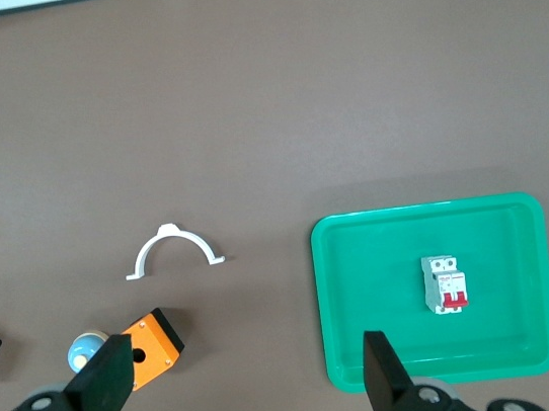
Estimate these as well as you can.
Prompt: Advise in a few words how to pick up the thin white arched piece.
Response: Grip gently, avoid bending it.

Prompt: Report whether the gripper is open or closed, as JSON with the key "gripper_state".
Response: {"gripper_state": "open"}

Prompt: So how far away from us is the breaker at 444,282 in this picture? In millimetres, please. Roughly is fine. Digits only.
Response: 526

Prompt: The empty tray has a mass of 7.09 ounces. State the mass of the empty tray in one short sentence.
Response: The empty tray has a mass of 7.09 ounces.

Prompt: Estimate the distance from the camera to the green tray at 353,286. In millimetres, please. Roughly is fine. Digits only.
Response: 596

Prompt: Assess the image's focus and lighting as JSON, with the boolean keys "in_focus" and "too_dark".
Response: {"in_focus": true, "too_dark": false}

